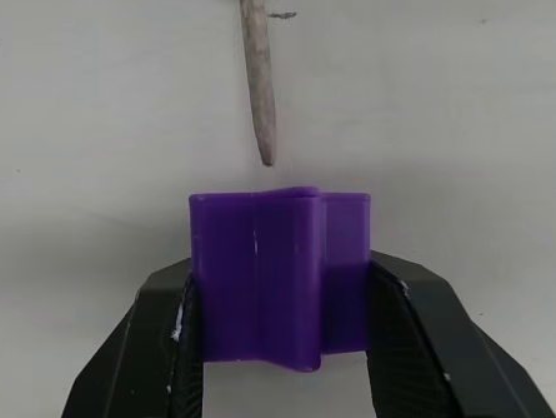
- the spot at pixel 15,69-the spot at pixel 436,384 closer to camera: the spot at pixel 436,384
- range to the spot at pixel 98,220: 0.10 m
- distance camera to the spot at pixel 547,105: 0.12 m
